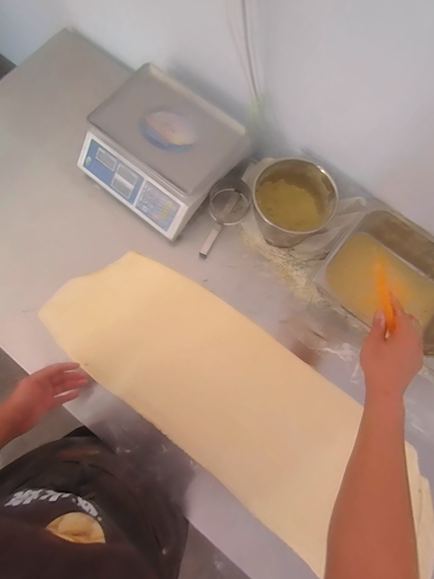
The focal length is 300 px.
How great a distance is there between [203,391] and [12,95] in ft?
3.206

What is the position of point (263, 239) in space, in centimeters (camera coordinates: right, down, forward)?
(11.6, -12.8, 77.7)

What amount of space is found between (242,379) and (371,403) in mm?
322

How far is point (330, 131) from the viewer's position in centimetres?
70.3

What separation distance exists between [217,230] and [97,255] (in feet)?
1.090

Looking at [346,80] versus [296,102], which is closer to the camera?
[346,80]

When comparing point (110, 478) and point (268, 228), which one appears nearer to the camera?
point (110, 478)

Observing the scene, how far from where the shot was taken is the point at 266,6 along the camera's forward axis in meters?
0.553

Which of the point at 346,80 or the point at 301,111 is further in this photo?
the point at 301,111

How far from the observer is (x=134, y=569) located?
11.27 inches

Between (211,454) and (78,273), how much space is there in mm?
553

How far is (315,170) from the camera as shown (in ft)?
2.450

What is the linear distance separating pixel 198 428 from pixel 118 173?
654 millimetres

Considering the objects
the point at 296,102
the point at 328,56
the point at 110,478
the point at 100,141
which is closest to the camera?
the point at 110,478

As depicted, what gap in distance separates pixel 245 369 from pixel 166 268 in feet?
1.046

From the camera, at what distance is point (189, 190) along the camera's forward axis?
70.5 centimetres

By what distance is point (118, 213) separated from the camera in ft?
2.707

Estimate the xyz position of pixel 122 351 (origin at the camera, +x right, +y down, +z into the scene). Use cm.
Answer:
(-22.9, 15.1, 71.8)

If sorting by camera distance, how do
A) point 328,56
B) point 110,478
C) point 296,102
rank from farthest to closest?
1. point 296,102
2. point 328,56
3. point 110,478

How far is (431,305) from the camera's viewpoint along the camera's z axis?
2.515 ft

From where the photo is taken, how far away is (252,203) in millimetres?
743

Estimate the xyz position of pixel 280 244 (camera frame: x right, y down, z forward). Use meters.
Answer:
(0.159, -0.113, 0.770)

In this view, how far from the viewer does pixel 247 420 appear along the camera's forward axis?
0.697m
